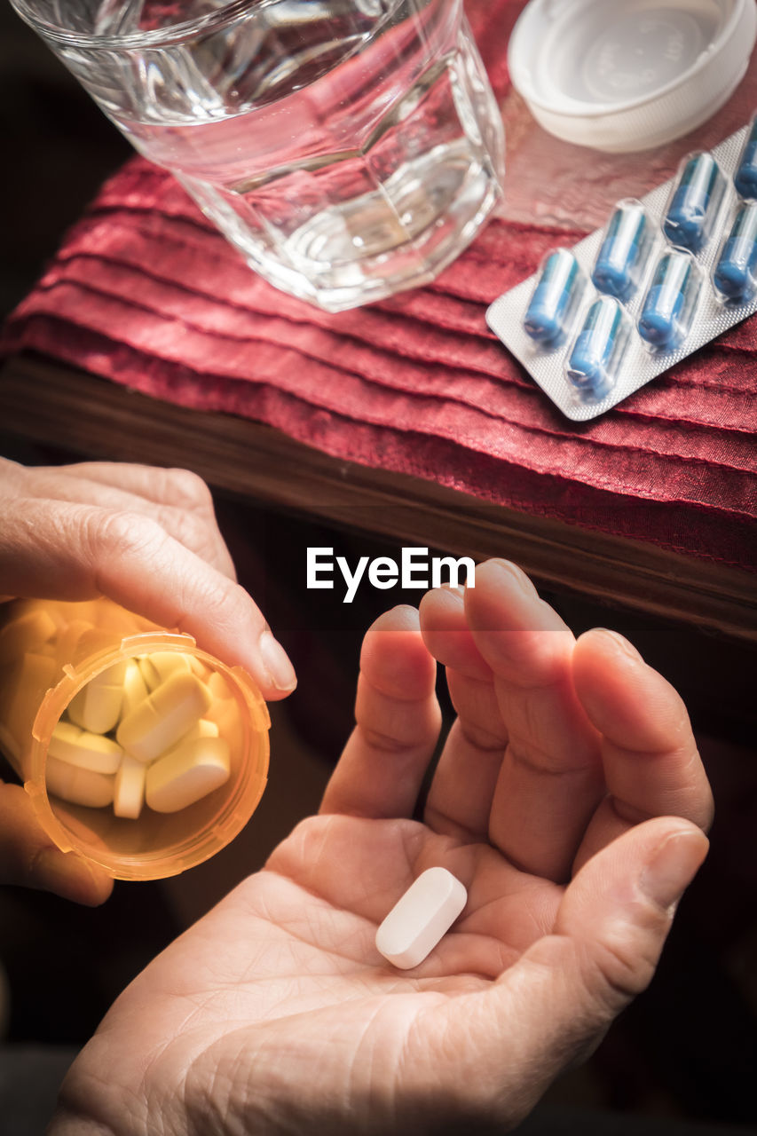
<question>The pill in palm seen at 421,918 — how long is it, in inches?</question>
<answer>About 0.7 inches.</answer>
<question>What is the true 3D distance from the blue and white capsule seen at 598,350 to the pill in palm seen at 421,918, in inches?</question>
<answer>My estimate is 4.3 inches.</answer>
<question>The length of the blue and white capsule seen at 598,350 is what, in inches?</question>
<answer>0.8 inches, roughly.</answer>
